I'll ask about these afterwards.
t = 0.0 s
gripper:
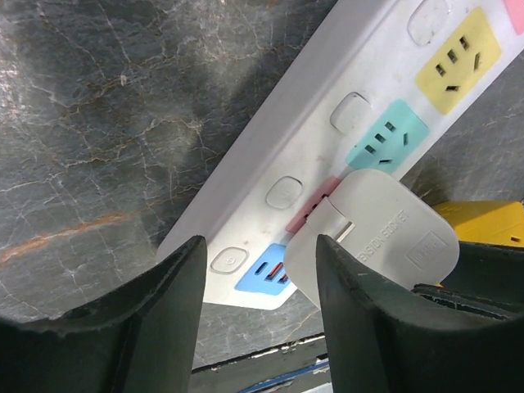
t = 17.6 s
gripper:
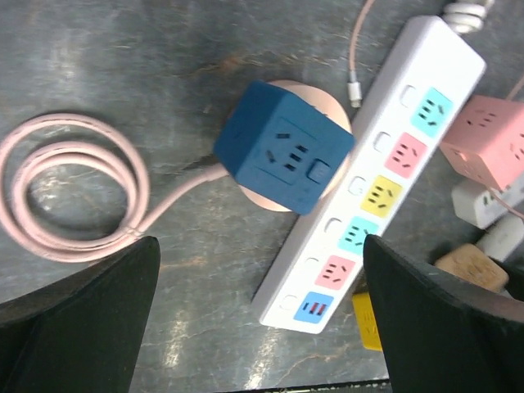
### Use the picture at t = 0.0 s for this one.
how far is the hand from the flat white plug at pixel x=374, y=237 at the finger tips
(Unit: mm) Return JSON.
{"answer_mm": 48}

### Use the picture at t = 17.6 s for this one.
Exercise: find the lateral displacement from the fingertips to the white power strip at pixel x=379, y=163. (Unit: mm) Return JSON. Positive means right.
{"right_mm": 102}

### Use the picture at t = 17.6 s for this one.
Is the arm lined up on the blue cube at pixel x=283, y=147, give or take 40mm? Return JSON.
{"answer": true}

